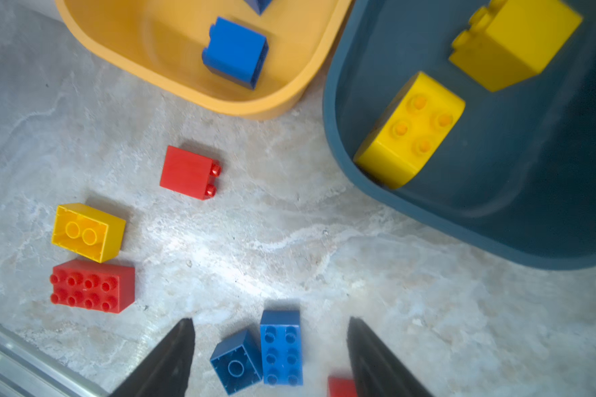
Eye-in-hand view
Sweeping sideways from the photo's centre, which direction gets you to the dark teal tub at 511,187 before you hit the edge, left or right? right
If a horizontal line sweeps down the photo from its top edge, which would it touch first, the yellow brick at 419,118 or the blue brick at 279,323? the yellow brick
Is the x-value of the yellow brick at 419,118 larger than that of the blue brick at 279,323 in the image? yes
